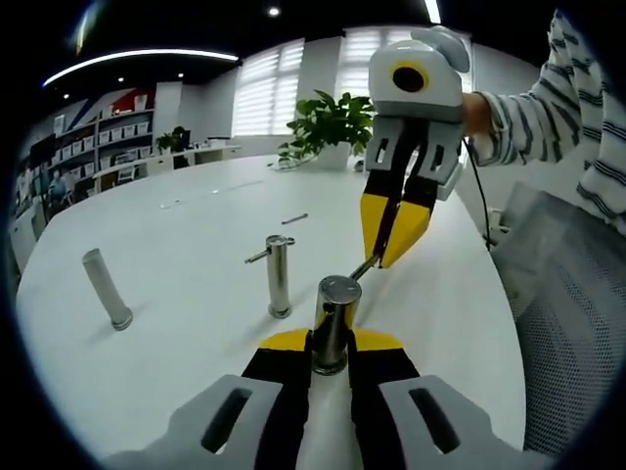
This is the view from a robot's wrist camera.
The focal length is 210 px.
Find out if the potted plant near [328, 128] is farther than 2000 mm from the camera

no

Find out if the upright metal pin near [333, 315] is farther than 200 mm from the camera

no

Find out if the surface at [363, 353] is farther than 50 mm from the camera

yes

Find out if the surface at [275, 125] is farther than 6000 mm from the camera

no

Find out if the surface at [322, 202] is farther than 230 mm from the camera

yes

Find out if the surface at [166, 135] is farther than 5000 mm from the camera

no

